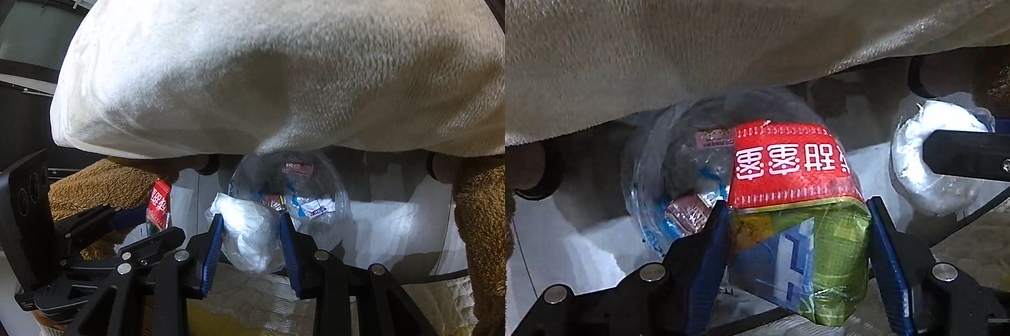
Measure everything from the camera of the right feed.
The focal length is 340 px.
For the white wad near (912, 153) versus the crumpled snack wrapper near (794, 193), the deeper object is the white wad.
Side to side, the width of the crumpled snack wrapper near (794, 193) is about 4.5 cm.
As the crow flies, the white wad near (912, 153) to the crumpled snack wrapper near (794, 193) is 6.1 cm.
